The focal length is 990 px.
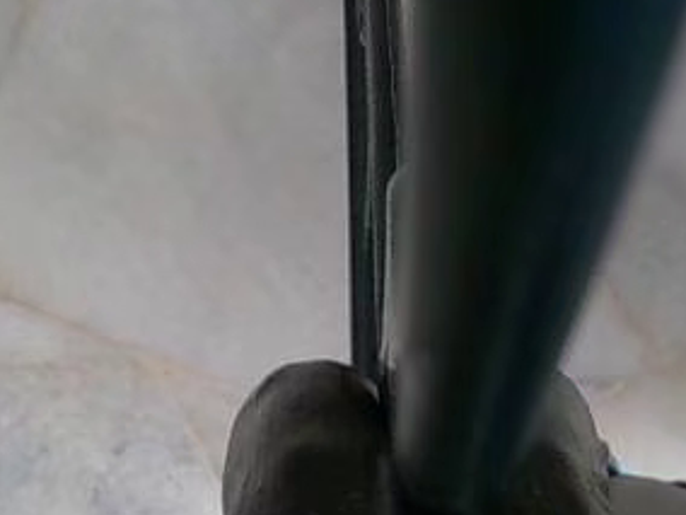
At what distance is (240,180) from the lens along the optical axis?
25.59 inches

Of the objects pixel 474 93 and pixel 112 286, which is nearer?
pixel 474 93

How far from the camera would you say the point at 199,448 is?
0.653 metres

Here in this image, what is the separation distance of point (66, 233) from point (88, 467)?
0.161 m

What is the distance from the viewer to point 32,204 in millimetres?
658

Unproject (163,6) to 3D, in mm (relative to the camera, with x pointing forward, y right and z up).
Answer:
(653, -119, 163)

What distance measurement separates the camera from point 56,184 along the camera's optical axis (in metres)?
0.657

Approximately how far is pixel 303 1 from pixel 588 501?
24.04 inches

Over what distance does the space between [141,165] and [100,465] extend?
0.206 metres

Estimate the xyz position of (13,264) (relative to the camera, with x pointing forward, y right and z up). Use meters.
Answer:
(0.660, -0.223, -0.005)

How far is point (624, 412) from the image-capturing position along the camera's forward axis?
24.84 inches

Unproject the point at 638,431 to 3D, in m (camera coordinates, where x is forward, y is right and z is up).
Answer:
(0.631, 0.190, -0.112)

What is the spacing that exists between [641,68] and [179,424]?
612 millimetres

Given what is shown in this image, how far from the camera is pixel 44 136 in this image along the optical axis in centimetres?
65.7

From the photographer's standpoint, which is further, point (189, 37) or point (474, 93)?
point (189, 37)

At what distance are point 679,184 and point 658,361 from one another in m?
0.113

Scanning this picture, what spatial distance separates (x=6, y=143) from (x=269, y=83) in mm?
181

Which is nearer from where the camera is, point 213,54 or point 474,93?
point 474,93

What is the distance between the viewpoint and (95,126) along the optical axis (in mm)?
655

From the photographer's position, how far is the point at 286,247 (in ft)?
2.127

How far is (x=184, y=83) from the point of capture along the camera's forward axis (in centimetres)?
65.2
